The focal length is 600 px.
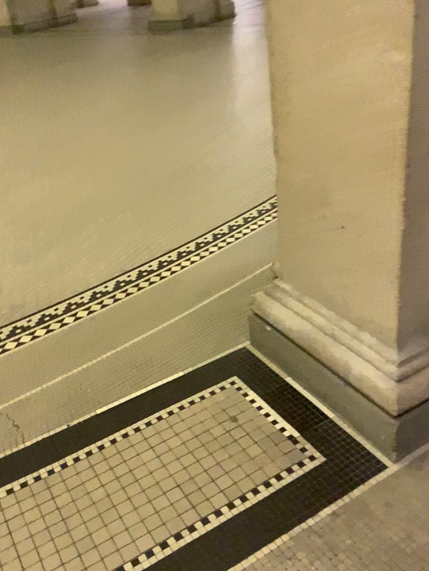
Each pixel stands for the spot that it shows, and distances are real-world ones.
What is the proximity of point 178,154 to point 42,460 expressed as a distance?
299 cm

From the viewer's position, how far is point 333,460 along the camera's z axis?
172 centimetres

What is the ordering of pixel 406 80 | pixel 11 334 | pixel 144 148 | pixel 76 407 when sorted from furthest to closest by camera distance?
pixel 144 148
pixel 11 334
pixel 76 407
pixel 406 80

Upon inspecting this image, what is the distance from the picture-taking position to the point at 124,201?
3680mm

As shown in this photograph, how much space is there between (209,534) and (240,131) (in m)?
3.73

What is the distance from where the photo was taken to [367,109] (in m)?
1.44

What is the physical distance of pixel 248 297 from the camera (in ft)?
8.28

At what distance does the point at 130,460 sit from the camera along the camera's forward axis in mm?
1808

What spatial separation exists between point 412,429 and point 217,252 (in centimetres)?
148

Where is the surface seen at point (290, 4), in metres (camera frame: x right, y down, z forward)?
(0.20, -0.74, 1.52)

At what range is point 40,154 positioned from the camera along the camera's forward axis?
478cm

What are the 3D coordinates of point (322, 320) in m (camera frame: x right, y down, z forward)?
(0.34, 0.11, 1.90)

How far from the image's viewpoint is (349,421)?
1.83m

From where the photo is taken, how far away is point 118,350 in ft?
7.55

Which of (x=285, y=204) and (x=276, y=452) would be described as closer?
(x=276, y=452)

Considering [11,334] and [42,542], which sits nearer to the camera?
[42,542]

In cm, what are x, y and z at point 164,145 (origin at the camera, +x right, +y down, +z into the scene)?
(-40, -110, 464)

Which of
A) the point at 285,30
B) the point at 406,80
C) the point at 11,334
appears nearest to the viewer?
the point at 406,80

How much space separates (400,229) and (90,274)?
1748mm

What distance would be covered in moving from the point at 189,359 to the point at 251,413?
0.38 meters

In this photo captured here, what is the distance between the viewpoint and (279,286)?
2115 millimetres

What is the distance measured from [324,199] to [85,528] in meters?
1.11

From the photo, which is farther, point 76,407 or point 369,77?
point 76,407
